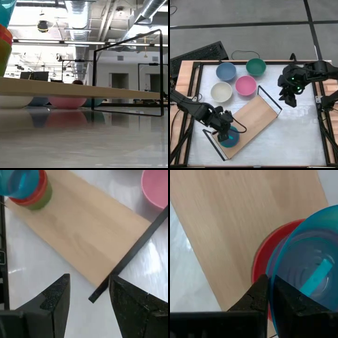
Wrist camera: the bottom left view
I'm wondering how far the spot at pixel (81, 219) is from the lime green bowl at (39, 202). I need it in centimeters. 12.3 centimeters
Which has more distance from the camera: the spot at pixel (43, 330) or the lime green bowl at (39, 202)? the lime green bowl at (39, 202)
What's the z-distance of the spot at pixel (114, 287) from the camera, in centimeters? 9.1 centimeters
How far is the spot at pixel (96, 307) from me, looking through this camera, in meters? 0.407 meters
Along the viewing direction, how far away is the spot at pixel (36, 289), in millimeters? 451 millimeters
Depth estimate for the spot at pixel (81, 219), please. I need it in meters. 0.404 meters
